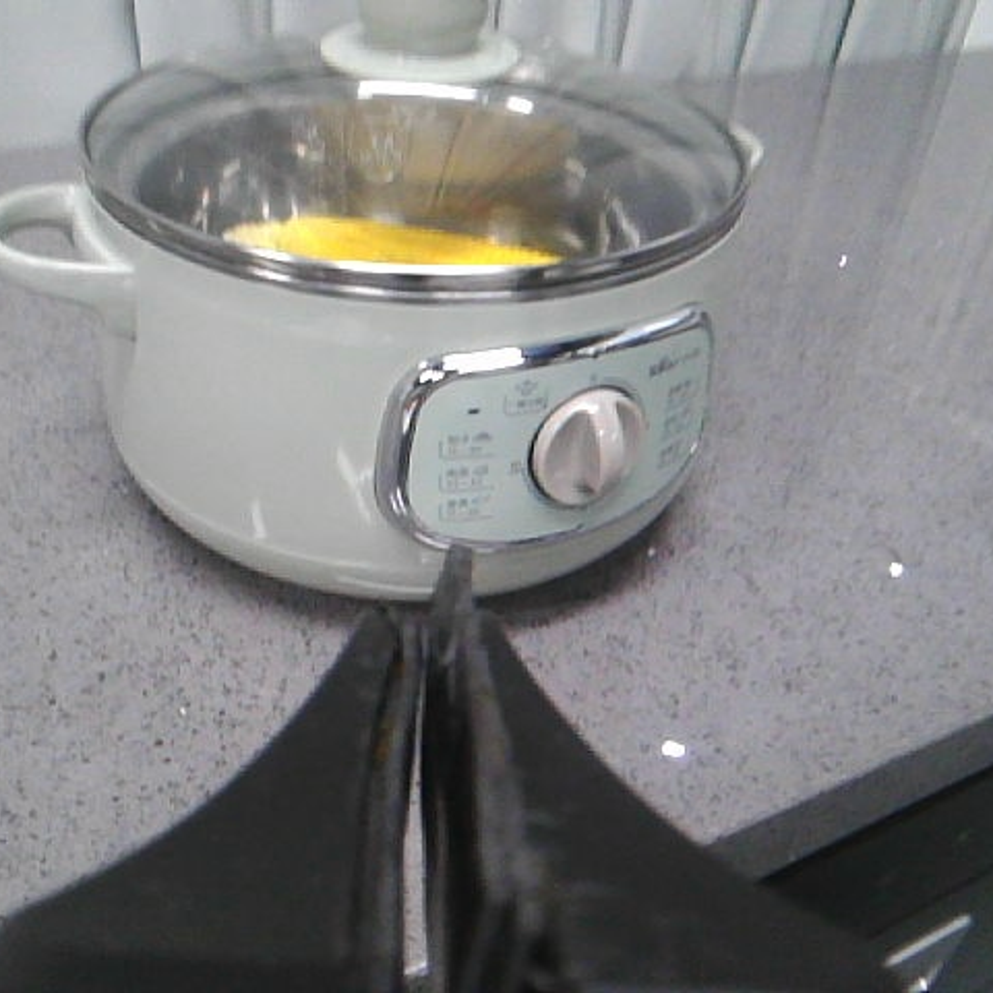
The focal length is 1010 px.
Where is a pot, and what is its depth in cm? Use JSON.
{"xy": [340, 414], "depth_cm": 30.6}
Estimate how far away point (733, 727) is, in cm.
33.6
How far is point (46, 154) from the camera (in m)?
0.717
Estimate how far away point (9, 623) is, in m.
0.358
